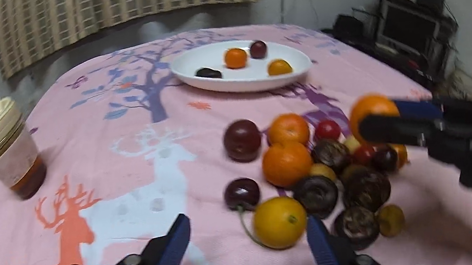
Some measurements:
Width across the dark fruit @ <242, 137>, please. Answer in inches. 1.4 inches
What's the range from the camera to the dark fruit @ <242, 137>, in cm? 20.0 centimeters
